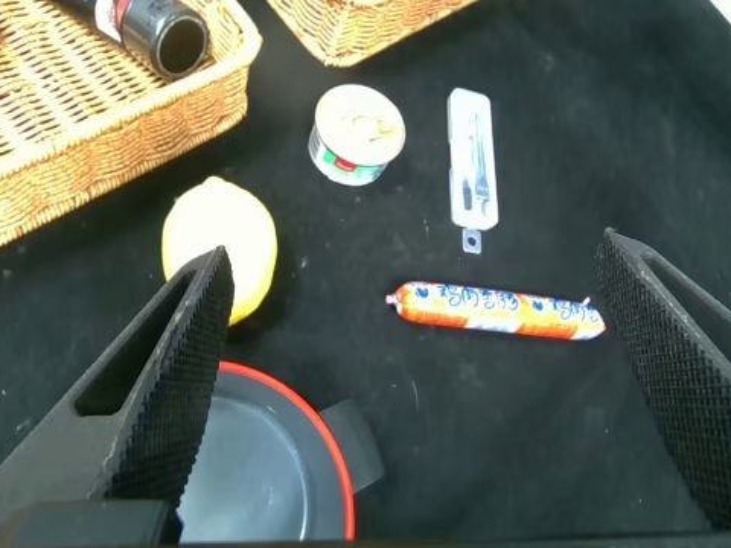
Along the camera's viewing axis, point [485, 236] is 38.9 centimeters out.
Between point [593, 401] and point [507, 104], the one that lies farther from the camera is point [507, 104].
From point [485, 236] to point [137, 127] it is 25.5 centimeters.
